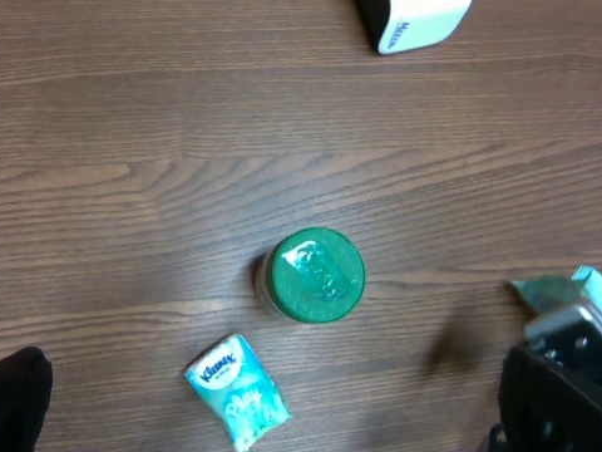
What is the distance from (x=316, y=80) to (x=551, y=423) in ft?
1.210

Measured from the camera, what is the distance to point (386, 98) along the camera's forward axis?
1.370ft

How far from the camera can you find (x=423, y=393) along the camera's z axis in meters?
0.365

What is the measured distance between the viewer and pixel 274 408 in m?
0.302

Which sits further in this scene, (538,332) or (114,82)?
(114,82)

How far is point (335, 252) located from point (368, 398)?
152mm

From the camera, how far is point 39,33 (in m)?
0.348

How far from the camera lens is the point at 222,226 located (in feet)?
1.155

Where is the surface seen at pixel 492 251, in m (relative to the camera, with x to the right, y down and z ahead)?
(0.183, 0.025, 0.410)

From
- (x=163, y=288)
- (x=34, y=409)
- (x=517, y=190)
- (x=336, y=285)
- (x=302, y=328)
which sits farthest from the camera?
(x=517, y=190)

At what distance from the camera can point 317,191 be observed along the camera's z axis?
1.246ft

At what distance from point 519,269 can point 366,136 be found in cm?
19.7

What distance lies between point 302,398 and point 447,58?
37.1cm

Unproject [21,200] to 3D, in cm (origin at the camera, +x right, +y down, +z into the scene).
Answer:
(-23.1, -2.1, 31.6)

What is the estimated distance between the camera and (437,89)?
43.4 cm

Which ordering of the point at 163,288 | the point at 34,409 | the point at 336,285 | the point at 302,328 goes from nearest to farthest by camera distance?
the point at 34,409 → the point at 336,285 → the point at 163,288 → the point at 302,328

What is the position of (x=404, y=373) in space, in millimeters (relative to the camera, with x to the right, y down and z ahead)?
(90, 129, 365)

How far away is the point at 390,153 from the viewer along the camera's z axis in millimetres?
406

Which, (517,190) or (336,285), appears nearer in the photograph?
(336,285)

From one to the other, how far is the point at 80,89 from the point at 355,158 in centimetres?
25.9

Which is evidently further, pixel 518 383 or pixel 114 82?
pixel 114 82

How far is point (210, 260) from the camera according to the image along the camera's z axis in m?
0.344

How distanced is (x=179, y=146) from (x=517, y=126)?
34.8 cm
